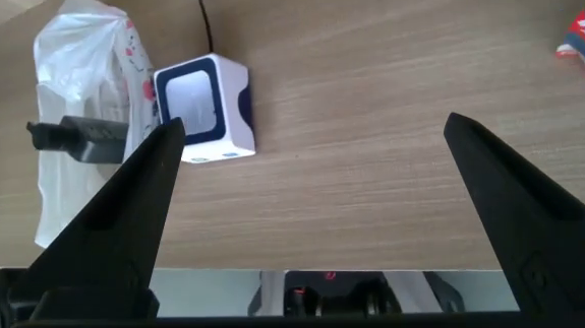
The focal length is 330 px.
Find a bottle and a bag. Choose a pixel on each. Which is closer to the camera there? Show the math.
Bottle: pixel (91, 138), depth ≈ 39.4 cm
Bag: pixel (94, 65), depth ≈ 44.2 cm
Compare the depths: 39.4 < 44.2
Closer: bottle
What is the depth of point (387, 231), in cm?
35.1
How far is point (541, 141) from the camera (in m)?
0.31
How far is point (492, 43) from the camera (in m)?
0.33
